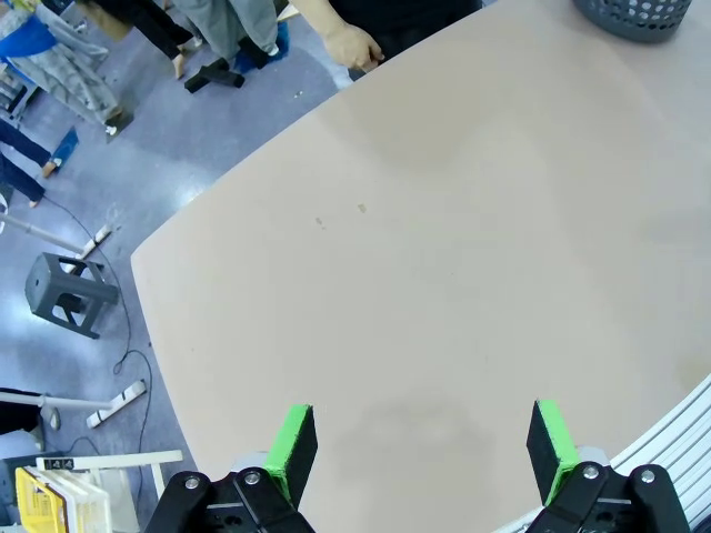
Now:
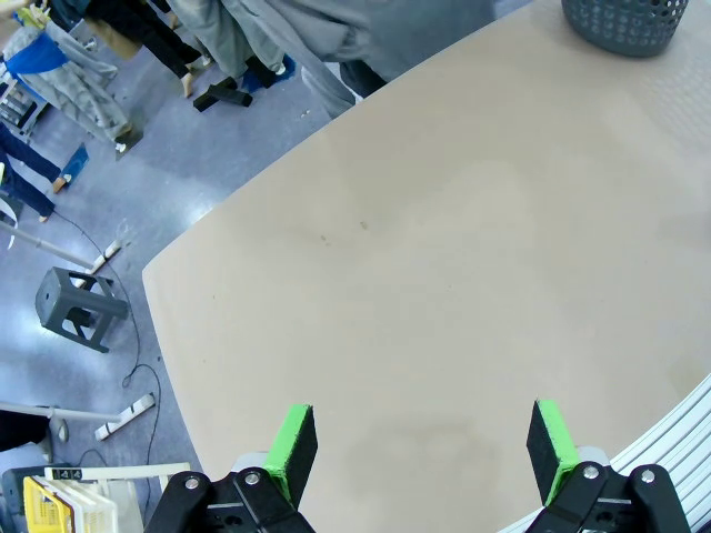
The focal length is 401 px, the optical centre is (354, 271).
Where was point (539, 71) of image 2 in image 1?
[544, 52]
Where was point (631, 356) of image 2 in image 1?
[638, 349]
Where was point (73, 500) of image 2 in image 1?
[65, 490]
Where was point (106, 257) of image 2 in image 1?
[96, 241]
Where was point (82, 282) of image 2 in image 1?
[73, 267]
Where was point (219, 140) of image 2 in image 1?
[210, 122]
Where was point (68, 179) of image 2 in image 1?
[58, 163]
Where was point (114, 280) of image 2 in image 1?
[105, 265]
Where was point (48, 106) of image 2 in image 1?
[38, 89]
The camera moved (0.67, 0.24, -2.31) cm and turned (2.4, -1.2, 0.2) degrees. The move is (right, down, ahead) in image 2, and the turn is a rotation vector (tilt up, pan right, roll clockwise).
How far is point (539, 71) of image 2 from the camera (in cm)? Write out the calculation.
Match in image 1: (544, 52)
Lens distortion: too large to triangulate
Estimated depth ≈ 48.9 cm
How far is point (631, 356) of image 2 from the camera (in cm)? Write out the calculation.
Match in image 1: (638, 349)
Lens distortion: too large to triangulate
Estimated depth ≈ 35.8 cm
